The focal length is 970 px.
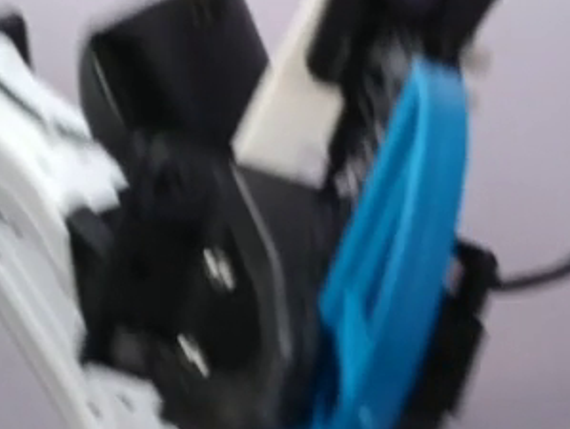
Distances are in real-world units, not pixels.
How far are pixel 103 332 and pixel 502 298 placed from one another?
0.55 m

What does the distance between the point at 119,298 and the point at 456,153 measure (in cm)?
12.5

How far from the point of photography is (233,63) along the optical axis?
12.31 inches

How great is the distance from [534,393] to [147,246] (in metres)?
0.60

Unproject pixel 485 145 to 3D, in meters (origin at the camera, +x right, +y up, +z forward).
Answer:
(0.147, 0.051, 0.710)

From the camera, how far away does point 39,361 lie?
53.3 cm

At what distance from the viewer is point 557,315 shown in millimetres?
747

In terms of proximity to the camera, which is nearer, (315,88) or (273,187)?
(273,187)

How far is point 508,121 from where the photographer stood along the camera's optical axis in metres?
0.70

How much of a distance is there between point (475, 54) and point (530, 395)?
1.908 feet

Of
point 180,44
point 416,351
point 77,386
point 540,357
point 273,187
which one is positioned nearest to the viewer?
point 416,351

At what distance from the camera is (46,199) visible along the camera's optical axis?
0.43 metres

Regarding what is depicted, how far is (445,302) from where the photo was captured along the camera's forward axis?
254 millimetres

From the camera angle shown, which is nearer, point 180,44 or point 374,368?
point 374,368

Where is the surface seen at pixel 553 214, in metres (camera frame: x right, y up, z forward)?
(0.204, 0.001, 0.723)

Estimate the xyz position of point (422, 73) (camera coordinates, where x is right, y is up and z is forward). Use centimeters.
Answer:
(2.1, 2.2, 14.8)

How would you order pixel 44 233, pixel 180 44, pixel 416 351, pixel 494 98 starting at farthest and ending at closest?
pixel 494 98 → pixel 44 233 → pixel 180 44 → pixel 416 351

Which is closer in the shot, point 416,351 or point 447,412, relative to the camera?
point 416,351

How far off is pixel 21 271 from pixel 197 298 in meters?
0.33

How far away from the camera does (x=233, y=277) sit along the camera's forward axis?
212 mm

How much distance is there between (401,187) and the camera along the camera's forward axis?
0.15 meters

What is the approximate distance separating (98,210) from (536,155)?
0.40m

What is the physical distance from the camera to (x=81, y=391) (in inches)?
20.29
